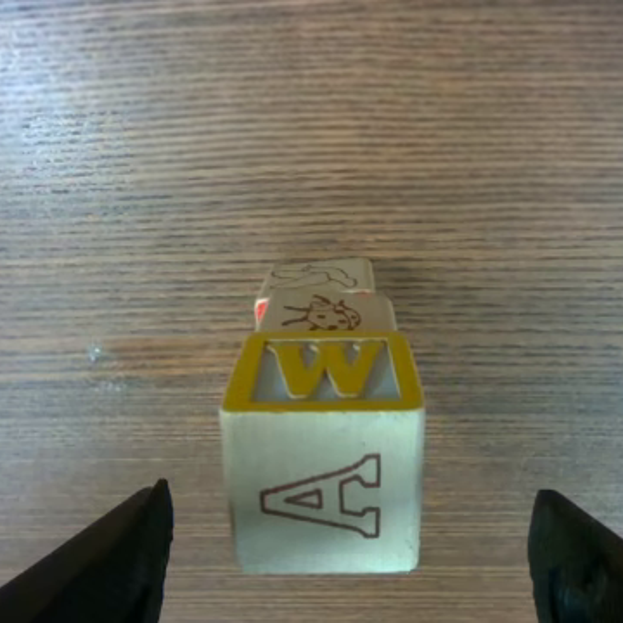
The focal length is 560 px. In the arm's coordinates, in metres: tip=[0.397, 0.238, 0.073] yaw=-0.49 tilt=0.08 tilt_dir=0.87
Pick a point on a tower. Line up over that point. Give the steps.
Tower: pixel (319, 459)
Spot straight below the gripper: (348, 515)
Error right in the image ≈ -0.004 m
Error up in the image ≈ 0.016 m
Image right, in the arm's axes = (cos(yaw), sin(yaw)) = (cos(-0.49), sin(-0.49)) = (0.882, -0.471)
Image up, in the arm's axes = (-sin(yaw), cos(yaw)) = (0.471, 0.882)
Move = error right * image right + error up * image up = -0.004 * (0.882, -0.471) + 0.016 * (0.471, 0.882) = (0.004, 0.016) m
Goal = tip + move = (0.397, 0.238) + (0.004, 0.016) = (0.401, 0.254) m
Length of the move = sqrt(0.004^2 + 0.016^2) = 0.016 m
Lined up before the move (within 0.02 m)? 0.016 < 0.02, so yes
